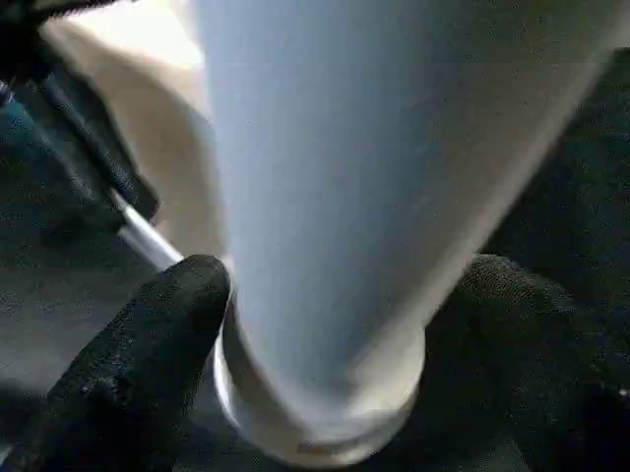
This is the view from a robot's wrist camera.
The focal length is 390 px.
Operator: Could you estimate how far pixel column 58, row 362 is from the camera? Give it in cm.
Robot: Approx. 15.3 cm
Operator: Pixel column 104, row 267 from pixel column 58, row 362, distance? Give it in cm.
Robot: Approx. 4.4 cm
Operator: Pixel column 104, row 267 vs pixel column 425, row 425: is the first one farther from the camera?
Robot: Yes
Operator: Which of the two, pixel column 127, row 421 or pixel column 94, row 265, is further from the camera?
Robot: Pixel column 94, row 265
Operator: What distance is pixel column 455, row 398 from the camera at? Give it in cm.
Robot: Approx. 15.2 cm
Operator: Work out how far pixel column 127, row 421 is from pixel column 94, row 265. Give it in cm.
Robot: Approx. 14.1 cm
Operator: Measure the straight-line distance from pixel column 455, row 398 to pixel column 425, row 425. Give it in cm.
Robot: Approx. 1.6 cm
